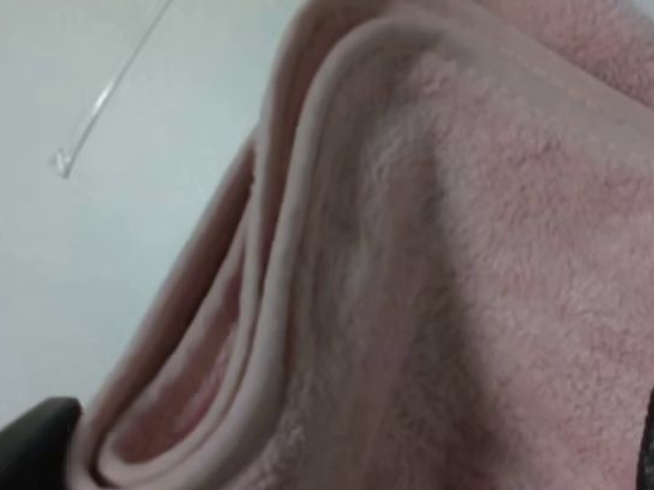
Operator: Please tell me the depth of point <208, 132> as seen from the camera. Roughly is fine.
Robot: About 9 in.
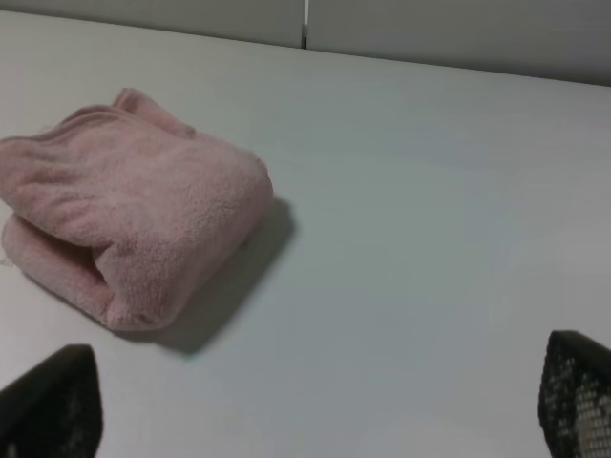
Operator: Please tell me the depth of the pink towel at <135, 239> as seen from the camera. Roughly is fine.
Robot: About 15 in.
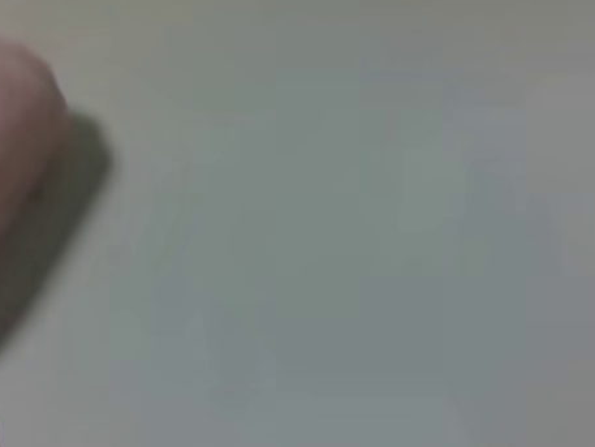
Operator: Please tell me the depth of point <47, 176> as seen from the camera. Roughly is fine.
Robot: About 17 in.
